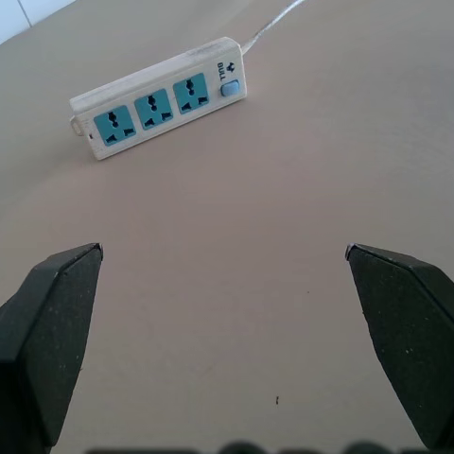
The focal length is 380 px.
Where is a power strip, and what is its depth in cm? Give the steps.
Pixel: (158, 98)
Endpoints: (77, 133), (242, 63)
Span in the image = √((242 − 77)² + (133 − 63)²) = 179 px
True span ≈ 17.3 cm
Distance = focal length × true span / span in the image = 380 × 17.3 / 179 = 36.7 cm
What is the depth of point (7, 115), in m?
0.483
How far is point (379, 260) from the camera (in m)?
0.087
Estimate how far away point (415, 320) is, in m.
0.074
